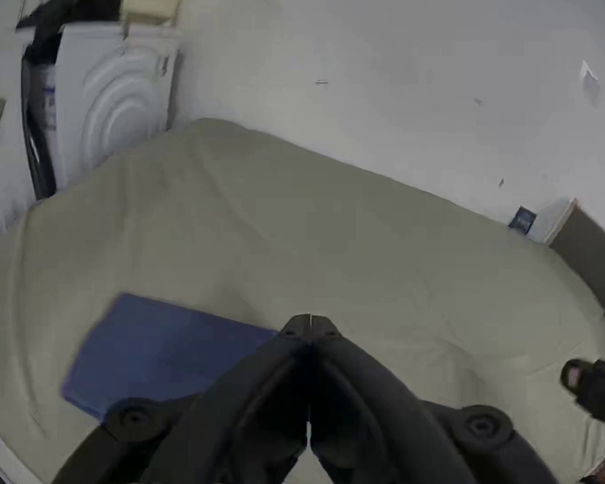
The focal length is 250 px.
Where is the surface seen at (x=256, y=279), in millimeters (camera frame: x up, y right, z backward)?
(-59, -71, -389)

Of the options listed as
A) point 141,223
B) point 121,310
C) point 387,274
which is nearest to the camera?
point 121,310

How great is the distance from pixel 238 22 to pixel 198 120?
18.23 inches

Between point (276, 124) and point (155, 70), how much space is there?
534 mm

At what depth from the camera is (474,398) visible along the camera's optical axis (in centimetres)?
28.4

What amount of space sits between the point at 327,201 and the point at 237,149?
0.374 m

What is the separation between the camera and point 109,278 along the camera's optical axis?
0.987ft

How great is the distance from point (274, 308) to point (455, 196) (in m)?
1.064

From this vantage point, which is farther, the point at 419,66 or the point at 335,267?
the point at 419,66

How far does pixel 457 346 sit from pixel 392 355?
0.140 meters

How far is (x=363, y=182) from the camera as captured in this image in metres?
0.847

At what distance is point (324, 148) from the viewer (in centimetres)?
100.2

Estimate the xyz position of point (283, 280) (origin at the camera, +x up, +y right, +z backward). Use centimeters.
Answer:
(-6.3, -3.1, -40.4)

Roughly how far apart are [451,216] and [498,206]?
1.611 feet

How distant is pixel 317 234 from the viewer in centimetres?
52.3

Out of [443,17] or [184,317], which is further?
[443,17]

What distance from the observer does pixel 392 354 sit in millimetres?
336

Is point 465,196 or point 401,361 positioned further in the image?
point 465,196

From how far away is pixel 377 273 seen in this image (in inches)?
18.62

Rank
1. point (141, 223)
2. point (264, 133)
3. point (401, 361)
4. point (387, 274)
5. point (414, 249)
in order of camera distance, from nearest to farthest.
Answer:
1. point (401, 361)
2. point (141, 223)
3. point (387, 274)
4. point (414, 249)
5. point (264, 133)

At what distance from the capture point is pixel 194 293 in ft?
1.100

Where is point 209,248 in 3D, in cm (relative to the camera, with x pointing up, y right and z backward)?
(-1.4, -15.8, -41.0)

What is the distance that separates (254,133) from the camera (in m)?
0.988
